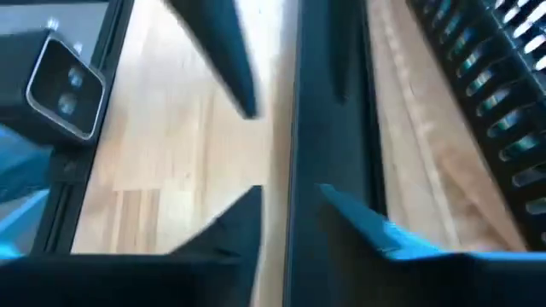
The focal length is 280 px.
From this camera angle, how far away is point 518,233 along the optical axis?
14.0 centimetres

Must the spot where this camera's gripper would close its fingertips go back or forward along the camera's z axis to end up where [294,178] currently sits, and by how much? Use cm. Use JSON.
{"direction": "forward", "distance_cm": 4.2}

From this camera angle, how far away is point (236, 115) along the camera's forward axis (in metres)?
0.168

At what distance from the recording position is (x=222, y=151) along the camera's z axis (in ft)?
0.516

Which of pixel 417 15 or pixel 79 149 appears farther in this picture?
pixel 417 15

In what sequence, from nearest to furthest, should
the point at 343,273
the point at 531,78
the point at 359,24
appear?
the point at 343,273 < the point at 531,78 < the point at 359,24

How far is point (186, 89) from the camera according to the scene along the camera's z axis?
0.576ft

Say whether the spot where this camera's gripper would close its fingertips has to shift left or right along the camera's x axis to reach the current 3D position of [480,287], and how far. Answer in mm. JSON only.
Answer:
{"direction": "right", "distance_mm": 17}

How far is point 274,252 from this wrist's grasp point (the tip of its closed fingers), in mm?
41

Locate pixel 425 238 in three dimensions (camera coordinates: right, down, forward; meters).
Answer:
(0.077, 0.042, 0.138)

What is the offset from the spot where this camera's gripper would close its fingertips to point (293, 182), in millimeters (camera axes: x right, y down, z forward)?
(1, -3, 41)

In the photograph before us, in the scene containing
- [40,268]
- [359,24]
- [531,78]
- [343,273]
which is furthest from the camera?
[359,24]

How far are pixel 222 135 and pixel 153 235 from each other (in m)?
0.065

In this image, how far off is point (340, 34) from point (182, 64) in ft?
0.433

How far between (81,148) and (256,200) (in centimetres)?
12.5

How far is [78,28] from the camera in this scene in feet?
0.659

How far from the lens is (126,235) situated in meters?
0.137

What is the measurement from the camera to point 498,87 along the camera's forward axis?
156mm

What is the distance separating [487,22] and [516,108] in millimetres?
57

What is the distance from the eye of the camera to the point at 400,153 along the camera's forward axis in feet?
0.519

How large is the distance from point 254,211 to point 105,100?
14.1 centimetres

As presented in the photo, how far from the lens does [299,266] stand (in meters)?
0.132

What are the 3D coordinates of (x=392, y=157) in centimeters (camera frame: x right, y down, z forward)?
(6.8, 0.2, 15.7)

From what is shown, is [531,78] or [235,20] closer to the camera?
[235,20]

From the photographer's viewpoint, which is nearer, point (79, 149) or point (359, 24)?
point (79, 149)

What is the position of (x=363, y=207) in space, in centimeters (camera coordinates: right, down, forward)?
(2.8, 1.6, 8.4)

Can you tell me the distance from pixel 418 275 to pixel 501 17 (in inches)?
7.33
